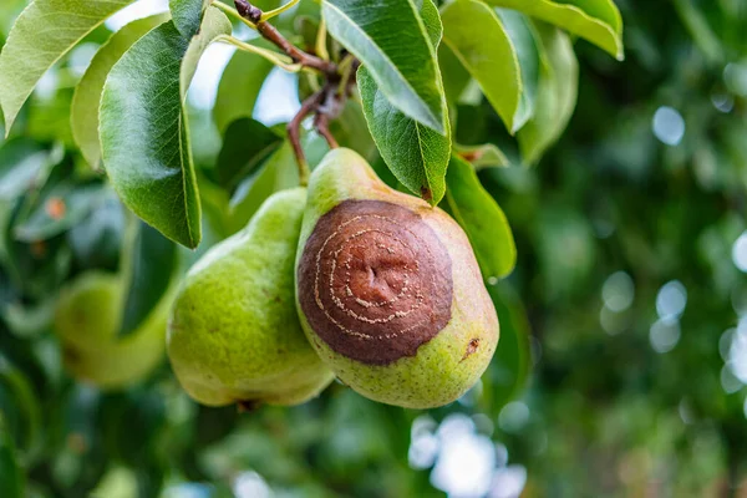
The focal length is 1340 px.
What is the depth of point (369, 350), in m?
0.448
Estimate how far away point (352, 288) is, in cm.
45.2
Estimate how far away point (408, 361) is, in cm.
44.7
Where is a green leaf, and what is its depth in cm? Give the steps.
Location: (157, 127)
Edges: (152, 224), (162, 25)
Span in the image = √((162 - 152)² + (224 - 25)²) = 199 px
Physical span ≈ 6.7 cm
Distance from the camera = focal length · physical span / span in the image = 1340 · 6.7 / 199 = 45.1 cm
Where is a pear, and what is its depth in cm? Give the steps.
Location: (389, 290)
Edges: (321, 163), (451, 400)
Span in the image = √((451 - 321)² + (400 - 163)²) = 270 px
Physical span ≈ 9.1 cm
Distance from the camera = focal length · physical span / span in the image = 1340 · 9.1 / 270 = 45.2 cm
